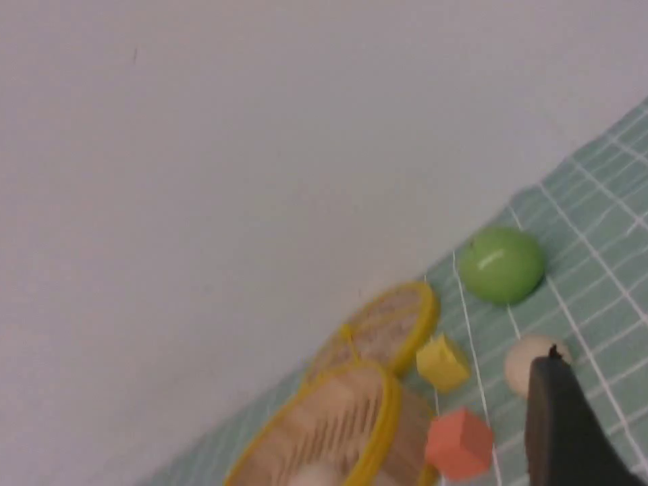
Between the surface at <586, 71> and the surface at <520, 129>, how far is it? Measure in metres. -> 0.079 m
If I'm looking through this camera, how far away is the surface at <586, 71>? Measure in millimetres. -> 564 mm
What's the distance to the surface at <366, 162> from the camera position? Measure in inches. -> 24.2 in
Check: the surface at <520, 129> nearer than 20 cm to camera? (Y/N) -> N
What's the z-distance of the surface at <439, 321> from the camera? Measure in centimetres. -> 57.0 cm
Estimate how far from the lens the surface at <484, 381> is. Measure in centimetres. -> 44.7 cm
